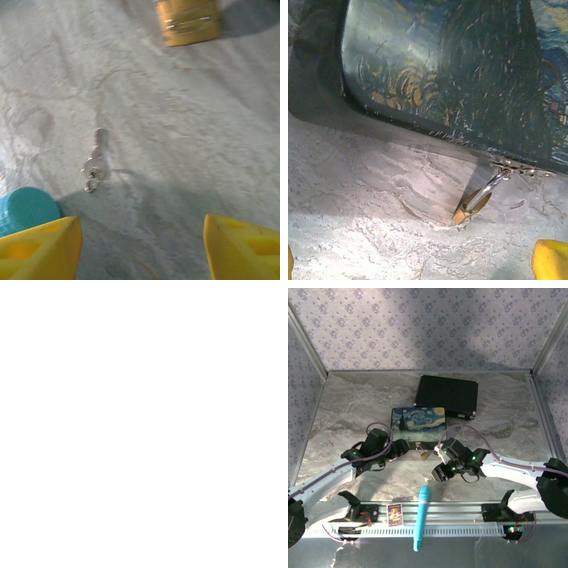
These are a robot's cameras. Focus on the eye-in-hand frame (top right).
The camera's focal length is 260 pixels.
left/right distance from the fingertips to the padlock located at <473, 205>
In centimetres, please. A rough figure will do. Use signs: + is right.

4

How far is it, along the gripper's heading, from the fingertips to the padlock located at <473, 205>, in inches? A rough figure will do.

3

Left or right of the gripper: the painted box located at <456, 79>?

right

